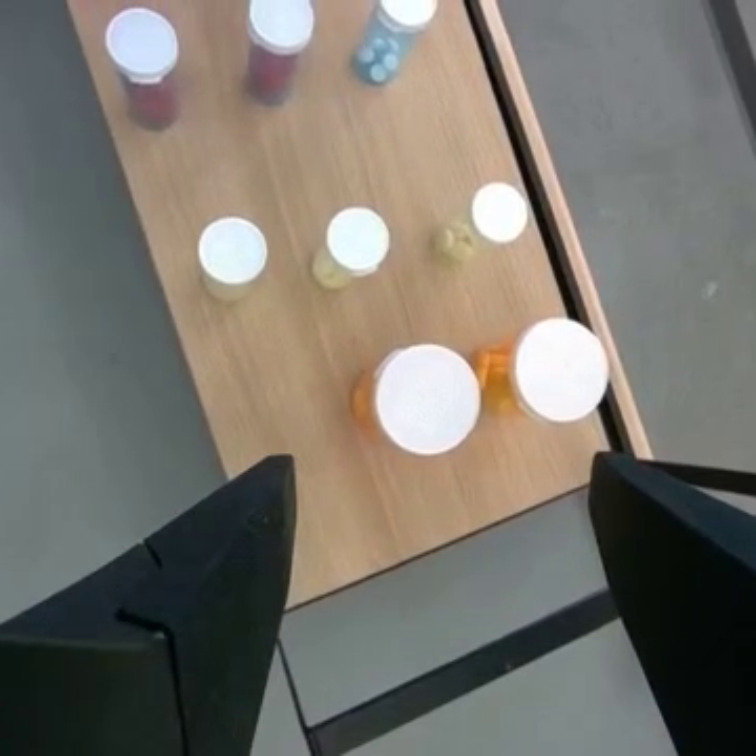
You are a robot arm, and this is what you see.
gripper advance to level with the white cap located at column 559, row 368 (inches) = 7.3
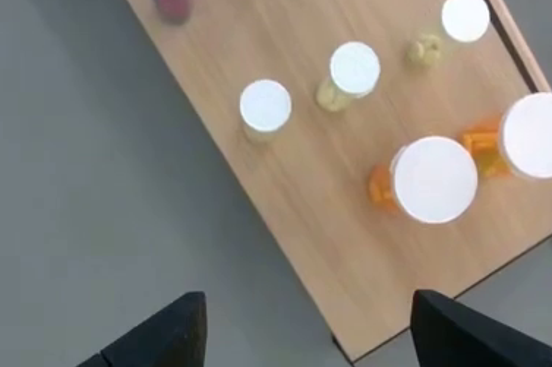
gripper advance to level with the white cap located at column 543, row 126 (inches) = 6.2
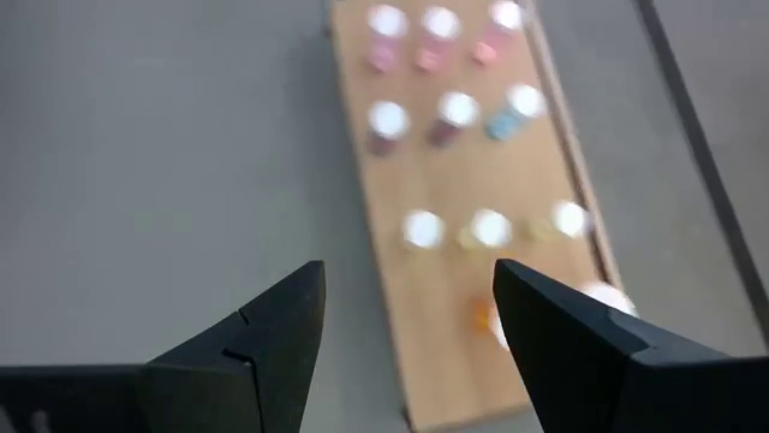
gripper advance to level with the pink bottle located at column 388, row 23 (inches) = 9.8
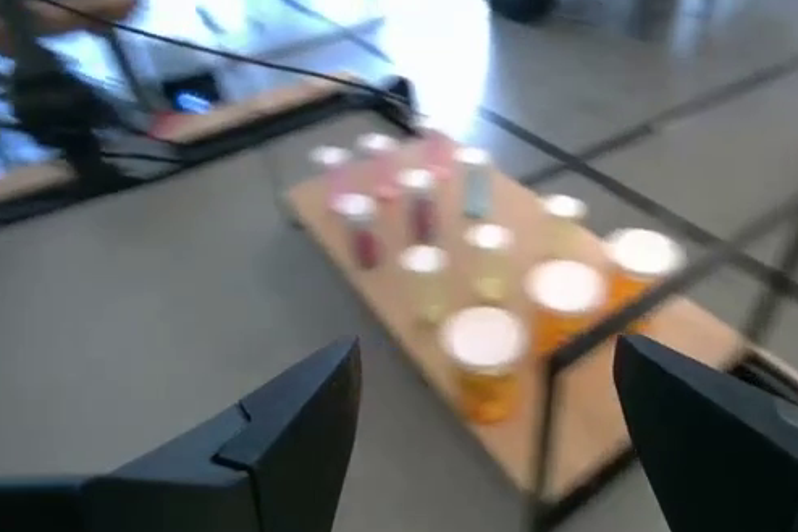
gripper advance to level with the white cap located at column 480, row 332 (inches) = 7.3
